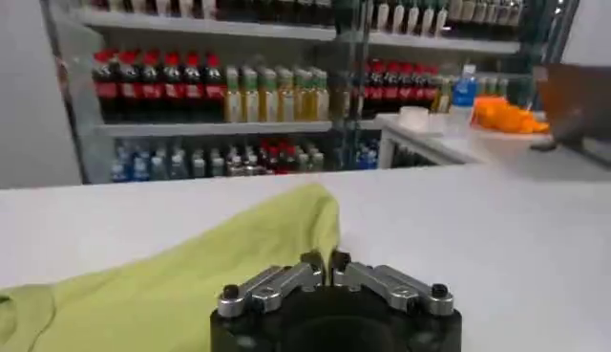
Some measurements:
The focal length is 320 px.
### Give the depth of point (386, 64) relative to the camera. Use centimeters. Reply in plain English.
The depth of point (386, 64) is 142.0 centimeters.

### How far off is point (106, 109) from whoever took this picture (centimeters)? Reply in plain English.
Measured from the camera, point (106, 109) is 112.3 centimeters away.

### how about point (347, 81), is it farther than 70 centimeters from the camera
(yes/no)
Yes

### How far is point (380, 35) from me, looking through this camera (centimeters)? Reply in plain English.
Looking through the camera, point (380, 35) is about 129.5 centimeters away.

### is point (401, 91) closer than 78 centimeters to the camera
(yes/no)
No

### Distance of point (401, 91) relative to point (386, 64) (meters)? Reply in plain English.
A straight line from point (386, 64) to point (401, 91) would be 0.139 meters long.

